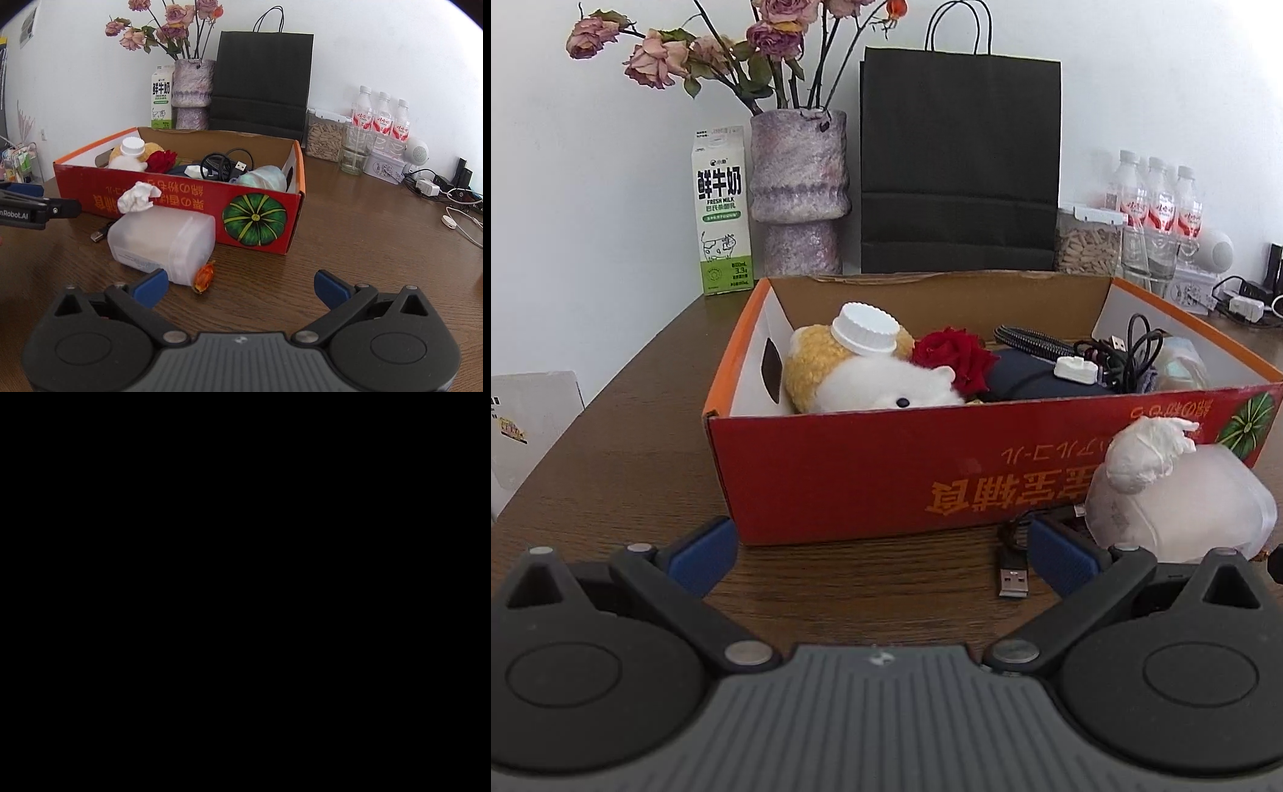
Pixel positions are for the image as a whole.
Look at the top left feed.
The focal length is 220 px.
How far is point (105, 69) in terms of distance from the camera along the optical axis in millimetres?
687

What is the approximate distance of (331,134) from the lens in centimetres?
50.5

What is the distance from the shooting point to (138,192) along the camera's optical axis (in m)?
0.180

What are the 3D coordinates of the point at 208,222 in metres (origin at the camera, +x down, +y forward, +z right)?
(0.004, 0.194, -0.029)

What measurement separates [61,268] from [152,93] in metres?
0.620

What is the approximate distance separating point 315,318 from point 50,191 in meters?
0.465

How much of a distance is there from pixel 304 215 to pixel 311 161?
27.7 centimetres

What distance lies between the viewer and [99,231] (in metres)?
0.223

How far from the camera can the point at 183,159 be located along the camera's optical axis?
432mm

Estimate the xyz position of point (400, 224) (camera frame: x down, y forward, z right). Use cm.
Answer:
(1.2, 30.4, 26.1)

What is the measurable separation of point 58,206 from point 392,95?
763 mm

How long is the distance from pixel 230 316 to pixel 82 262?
0.530 ft

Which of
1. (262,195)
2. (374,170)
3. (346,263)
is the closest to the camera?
(262,195)

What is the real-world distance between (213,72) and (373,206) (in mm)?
543

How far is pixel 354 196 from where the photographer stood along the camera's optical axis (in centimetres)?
37.3

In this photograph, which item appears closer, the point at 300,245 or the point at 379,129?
the point at 300,245

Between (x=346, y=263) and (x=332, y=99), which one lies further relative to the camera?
(x=332, y=99)

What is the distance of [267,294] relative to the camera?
18.4 centimetres

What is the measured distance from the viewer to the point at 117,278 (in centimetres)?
17.9

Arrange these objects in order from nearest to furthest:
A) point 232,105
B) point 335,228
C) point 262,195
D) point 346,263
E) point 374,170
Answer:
point 262,195, point 346,263, point 335,228, point 374,170, point 232,105

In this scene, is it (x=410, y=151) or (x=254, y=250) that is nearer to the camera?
(x=254, y=250)

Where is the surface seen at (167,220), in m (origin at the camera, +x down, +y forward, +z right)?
(0.002, 0.185, -0.063)

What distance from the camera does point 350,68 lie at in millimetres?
478
